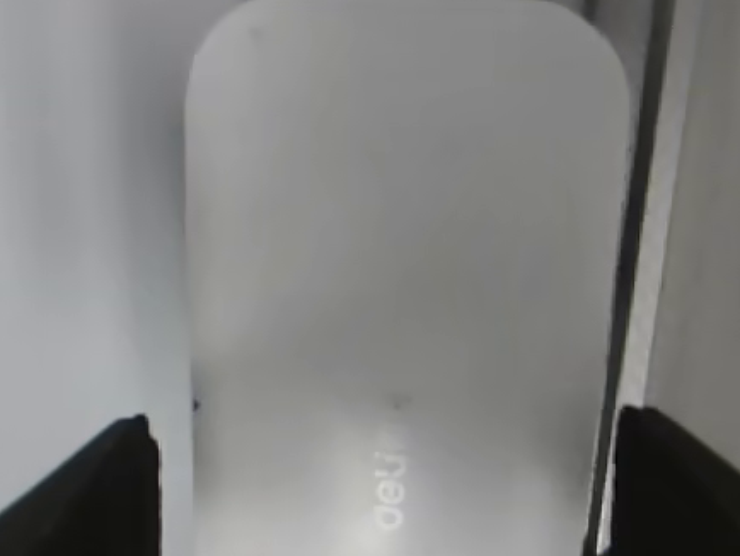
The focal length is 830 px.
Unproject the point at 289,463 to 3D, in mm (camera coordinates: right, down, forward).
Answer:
(-13, 29, 132)

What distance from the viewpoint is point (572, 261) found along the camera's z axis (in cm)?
12.5

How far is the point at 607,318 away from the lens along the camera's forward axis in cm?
12.8

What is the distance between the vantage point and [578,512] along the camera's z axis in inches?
5.34

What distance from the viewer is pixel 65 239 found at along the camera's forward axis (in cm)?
15.9

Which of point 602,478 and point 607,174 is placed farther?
point 602,478

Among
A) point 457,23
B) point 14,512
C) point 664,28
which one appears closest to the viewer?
point 14,512

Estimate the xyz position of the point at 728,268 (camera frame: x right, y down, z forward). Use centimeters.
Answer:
(6.8, -0.2, 15.9)

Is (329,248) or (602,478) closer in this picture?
(329,248)

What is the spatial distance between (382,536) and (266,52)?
0.077 metres

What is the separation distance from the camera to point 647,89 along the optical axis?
0.142 metres

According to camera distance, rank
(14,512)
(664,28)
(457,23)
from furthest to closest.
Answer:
(664,28)
(457,23)
(14,512)

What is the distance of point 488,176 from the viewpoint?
0.121 metres

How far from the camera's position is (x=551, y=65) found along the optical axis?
118mm

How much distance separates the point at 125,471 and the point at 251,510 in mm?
36

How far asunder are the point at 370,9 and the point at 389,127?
0.053 feet

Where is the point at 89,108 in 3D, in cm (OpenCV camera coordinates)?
(-5.0, -3.0, 15.2)

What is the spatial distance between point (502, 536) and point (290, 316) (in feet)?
0.166

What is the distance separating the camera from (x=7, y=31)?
0.149 m

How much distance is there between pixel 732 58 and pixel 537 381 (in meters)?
0.069

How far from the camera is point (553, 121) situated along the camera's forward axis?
119 millimetres

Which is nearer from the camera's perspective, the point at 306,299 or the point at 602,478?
the point at 306,299

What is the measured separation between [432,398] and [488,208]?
0.100 feet
